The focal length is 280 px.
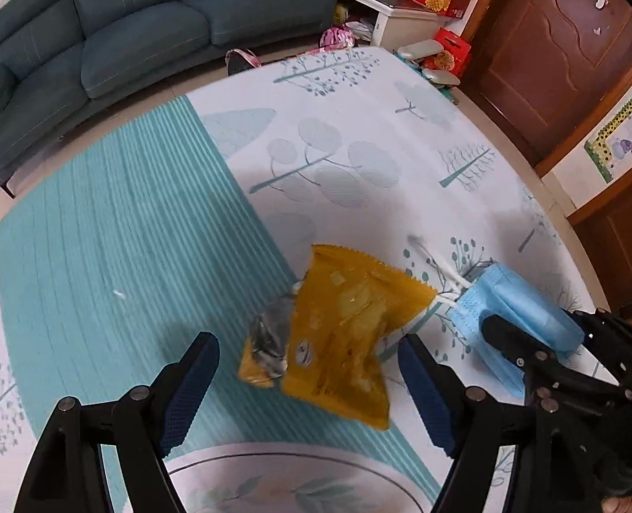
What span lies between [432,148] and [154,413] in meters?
0.24

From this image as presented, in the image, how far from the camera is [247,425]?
0.12m

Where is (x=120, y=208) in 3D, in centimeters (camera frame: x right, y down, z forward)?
(-13.0, -3.2, 15.4)

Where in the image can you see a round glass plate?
(281,511)

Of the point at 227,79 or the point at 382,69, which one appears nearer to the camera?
the point at 227,79

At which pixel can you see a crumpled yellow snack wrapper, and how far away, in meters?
(338,332), 0.118 meters

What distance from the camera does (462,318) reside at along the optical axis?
153mm

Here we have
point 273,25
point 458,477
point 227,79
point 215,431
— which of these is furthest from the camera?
point 273,25

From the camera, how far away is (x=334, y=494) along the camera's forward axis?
0.11 meters

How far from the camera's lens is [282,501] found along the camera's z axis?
10.7cm

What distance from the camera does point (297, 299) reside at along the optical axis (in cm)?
12.5

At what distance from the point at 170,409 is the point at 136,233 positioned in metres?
0.12

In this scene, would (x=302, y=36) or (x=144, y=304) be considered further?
(x=302, y=36)

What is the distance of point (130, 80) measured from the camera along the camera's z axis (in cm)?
83.9

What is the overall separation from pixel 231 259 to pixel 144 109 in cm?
139.2

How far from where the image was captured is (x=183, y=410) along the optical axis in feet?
0.25

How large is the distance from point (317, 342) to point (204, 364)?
4.7cm

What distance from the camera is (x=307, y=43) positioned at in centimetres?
122.6

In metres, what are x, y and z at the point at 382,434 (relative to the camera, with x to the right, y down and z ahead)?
(0.036, 0.096, 0.128)
